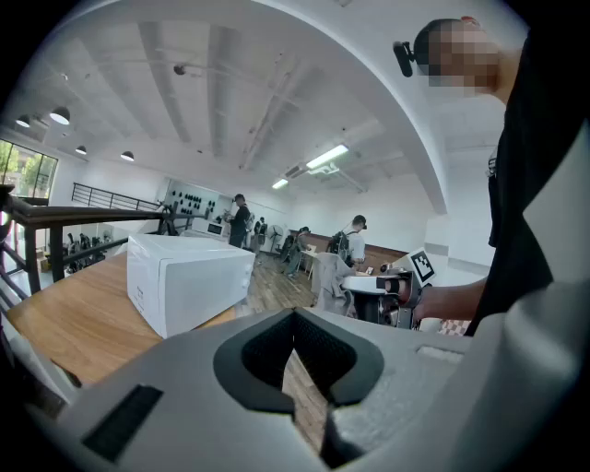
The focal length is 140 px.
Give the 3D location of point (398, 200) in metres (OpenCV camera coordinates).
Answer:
(2.380, -0.842, 2.691)

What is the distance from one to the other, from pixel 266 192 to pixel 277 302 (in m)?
4.729

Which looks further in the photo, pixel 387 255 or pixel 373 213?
pixel 373 213

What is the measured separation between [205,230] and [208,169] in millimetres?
3936

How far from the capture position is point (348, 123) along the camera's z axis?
2077 mm

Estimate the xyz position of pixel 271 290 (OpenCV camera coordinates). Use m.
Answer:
(-0.462, 1.104, 2.763)

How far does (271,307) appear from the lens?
2.108 metres

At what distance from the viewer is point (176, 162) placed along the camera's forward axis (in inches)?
166.93

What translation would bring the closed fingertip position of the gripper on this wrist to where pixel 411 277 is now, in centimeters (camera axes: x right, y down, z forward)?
(19.6, 1.5, 8.5)

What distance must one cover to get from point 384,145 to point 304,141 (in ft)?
6.017

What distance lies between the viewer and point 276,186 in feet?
16.719

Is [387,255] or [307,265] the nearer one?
[387,255]

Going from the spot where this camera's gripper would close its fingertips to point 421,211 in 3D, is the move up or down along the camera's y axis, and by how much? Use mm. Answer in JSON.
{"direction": "up", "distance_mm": 583}

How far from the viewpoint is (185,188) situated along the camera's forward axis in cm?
505.6

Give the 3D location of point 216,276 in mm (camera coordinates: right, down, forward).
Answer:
(-271, 135, 443)

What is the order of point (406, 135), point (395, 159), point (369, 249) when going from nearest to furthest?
point (406, 135) < point (395, 159) < point (369, 249)

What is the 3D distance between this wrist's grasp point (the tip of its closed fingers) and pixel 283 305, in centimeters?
243.8

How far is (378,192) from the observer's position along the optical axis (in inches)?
123.00

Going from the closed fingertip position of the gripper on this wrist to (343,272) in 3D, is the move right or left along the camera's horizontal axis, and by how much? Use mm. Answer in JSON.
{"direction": "right", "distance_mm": 79}

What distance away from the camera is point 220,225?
2.580m

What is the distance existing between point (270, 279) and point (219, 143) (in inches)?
186.95

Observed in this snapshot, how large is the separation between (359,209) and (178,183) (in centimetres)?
715.7

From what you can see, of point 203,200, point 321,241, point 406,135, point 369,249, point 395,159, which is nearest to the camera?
point 406,135

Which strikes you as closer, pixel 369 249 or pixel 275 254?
pixel 369 249

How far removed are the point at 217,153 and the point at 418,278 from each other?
627.2 cm

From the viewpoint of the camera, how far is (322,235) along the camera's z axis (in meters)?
4.444

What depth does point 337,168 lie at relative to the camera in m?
2.740
